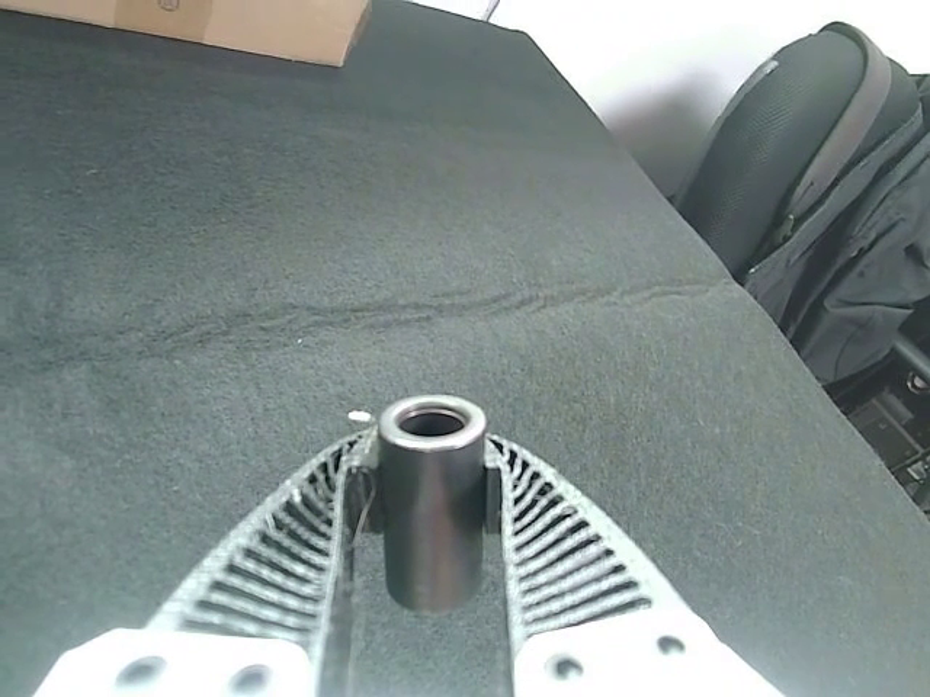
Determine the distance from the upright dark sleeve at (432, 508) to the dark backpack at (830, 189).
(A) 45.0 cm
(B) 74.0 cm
(B) 74.0 cm
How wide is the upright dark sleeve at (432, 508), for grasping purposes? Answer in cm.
2.0 cm
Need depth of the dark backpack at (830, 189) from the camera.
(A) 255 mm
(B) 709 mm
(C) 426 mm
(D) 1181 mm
(B) 709 mm
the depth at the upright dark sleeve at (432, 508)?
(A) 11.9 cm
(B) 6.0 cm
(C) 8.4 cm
(A) 11.9 cm
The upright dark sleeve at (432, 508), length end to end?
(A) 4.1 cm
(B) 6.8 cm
(A) 4.1 cm
